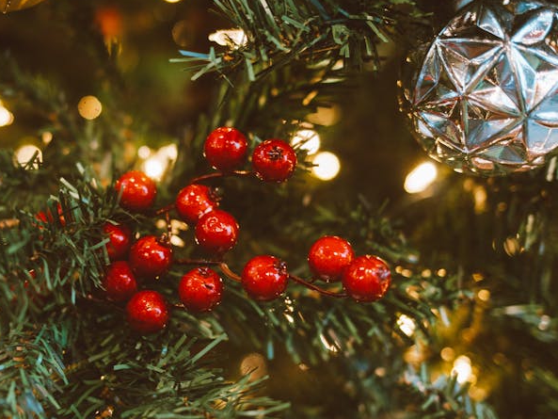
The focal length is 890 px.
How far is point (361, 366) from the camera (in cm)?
41.7
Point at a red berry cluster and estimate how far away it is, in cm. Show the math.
Pixel: (220, 240)
Endpoints: (106, 245), (381, 259)
Size in pixels = √((381 − 106)² + (259 − 245)²) = 275 px
Physical size ≈ 9.4 cm
Distance from the camera = focal length × physical size / size in pixels = 890 × 9.4 / 275 = 30.4 cm
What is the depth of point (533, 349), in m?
0.410
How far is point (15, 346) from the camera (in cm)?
28.6
